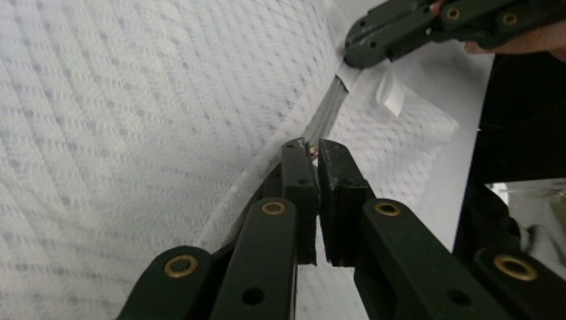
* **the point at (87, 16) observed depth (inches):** 3.7
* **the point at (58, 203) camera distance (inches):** 3.2
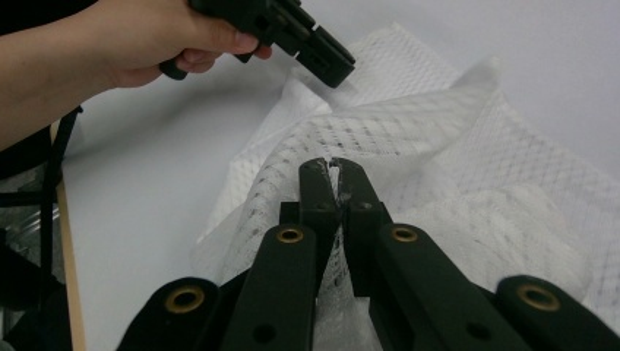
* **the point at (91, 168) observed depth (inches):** 11.9
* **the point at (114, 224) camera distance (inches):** 10.3
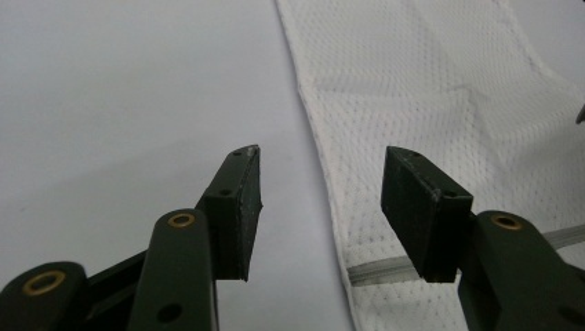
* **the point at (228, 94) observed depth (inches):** 7.1
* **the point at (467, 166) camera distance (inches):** 8.4
